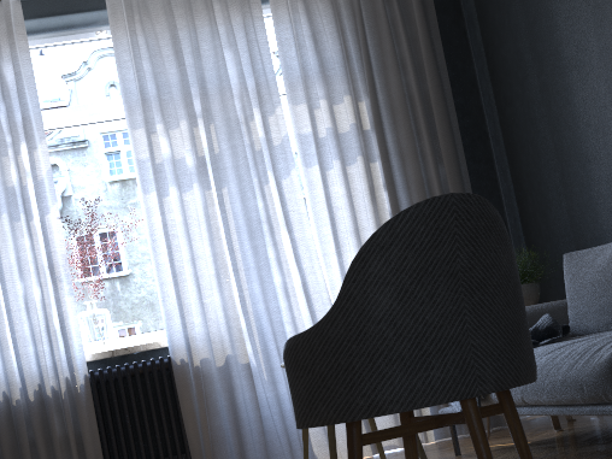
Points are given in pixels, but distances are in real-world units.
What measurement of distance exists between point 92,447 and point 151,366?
524 millimetres

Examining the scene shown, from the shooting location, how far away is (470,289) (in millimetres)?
2392

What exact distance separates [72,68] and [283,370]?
215 cm

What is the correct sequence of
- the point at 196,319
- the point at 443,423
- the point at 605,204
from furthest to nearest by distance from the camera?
the point at 196,319
the point at 605,204
the point at 443,423

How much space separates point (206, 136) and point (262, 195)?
1.43 ft

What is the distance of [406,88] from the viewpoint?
6.10 m

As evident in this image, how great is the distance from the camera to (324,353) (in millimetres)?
2411

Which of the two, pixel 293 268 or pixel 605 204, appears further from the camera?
pixel 293 268

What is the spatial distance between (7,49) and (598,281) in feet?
11.2

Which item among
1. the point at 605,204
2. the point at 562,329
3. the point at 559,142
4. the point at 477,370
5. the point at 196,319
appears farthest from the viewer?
the point at 196,319

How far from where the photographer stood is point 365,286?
2.36m

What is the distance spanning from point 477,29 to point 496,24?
31cm

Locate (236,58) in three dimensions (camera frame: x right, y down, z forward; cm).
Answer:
(-38, -93, 594)

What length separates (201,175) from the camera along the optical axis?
5.81 meters

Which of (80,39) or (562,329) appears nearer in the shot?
(562,329)

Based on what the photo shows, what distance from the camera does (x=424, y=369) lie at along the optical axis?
7.68ft

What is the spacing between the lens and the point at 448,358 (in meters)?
2.35

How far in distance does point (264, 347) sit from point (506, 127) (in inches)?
72.5

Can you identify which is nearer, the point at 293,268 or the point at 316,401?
the point at 316,401

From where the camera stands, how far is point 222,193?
5807mm

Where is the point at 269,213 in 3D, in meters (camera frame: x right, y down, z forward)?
(-0.20, -0.08, 5.81)

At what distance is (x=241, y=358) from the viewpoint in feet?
18.6

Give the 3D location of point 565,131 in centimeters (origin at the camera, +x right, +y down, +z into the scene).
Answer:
(128, -48, 527)
